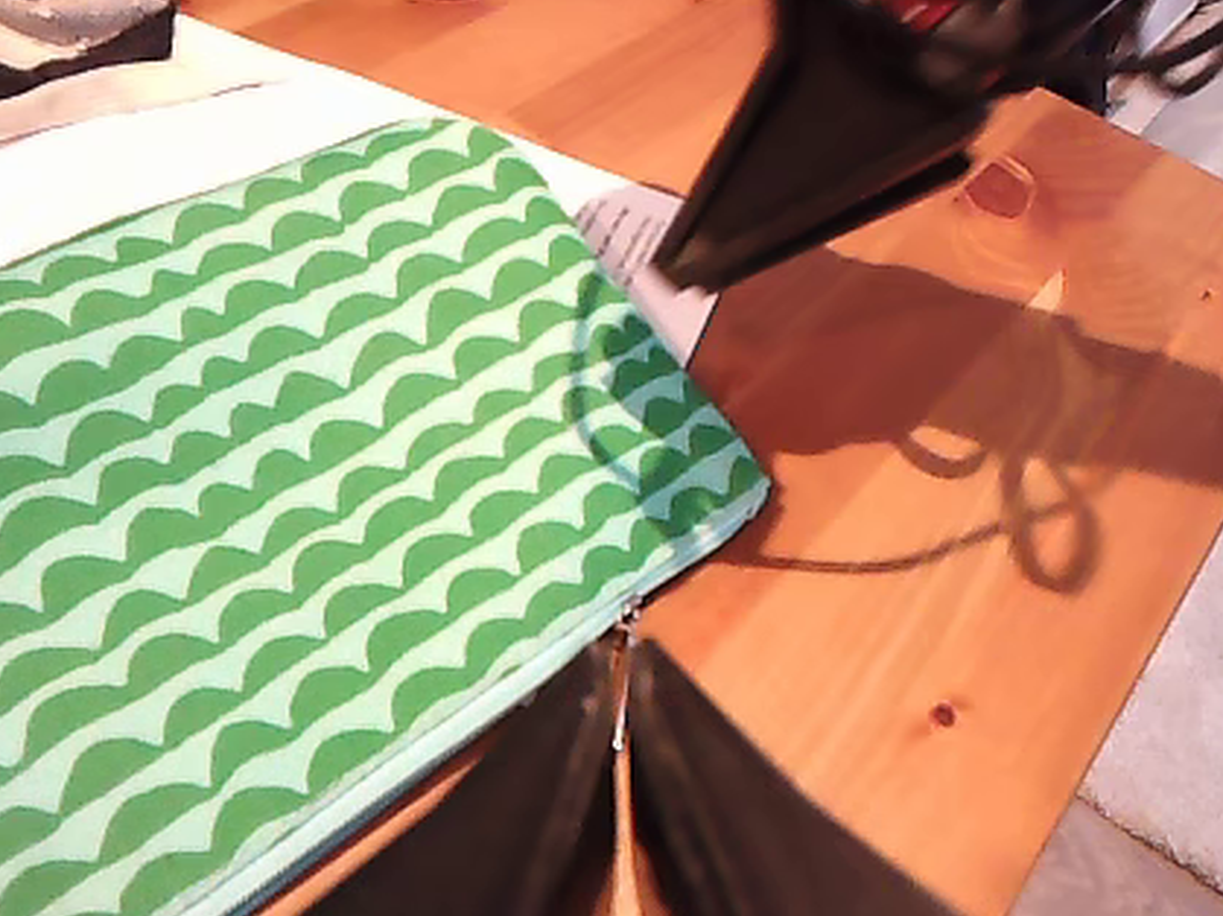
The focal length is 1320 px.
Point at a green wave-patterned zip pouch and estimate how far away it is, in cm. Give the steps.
Location: (179, 471)
Edge pixels: (14, 264), (410, 787)
Size in pixels = √((410 - 14)² + (787 - 264)²) = 656 px
True size ≈ 14.5 cm
Depth = focal length × true size / size in pixels = 1320 × 14.5 / 656 = 29.2 cm
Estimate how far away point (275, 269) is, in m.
0.324
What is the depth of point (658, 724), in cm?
11.0
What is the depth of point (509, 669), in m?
0.294
